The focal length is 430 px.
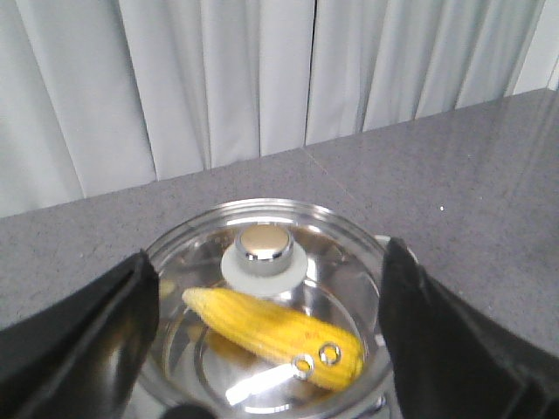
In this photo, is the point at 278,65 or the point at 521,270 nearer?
the point at 521,270

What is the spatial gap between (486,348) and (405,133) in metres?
0.832

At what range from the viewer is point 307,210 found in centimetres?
44.2

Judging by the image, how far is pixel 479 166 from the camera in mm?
762

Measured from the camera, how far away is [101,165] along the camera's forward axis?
25.91 inches

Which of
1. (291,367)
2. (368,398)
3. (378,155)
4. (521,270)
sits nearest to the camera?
(368,398)

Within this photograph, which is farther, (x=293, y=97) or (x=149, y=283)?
(x=293, y=97)

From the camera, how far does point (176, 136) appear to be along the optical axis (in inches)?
26.94

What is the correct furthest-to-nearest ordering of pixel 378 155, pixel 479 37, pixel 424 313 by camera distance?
pixel 479 37
pixel 378 155
pixel 424 313

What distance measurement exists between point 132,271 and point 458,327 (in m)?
0.071

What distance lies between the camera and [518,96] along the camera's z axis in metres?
1.004

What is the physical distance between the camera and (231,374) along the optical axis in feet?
1.181

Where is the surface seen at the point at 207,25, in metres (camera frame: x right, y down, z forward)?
(-0.102, -0.230, 0.602)

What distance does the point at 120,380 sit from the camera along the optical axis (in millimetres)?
91

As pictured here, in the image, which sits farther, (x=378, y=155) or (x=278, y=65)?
(x=378, y=155)

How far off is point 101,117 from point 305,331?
0.431 m

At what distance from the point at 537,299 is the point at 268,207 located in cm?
34.9

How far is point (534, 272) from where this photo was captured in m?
0.556

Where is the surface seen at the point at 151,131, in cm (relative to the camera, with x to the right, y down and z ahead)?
(-19.6, -9.0, 65.5)

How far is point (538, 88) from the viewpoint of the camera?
1.037 meters

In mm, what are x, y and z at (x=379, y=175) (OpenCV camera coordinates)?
(172, -26, 741)

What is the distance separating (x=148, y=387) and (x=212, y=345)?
0.323 ft

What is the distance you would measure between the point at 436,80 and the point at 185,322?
71.2 cm
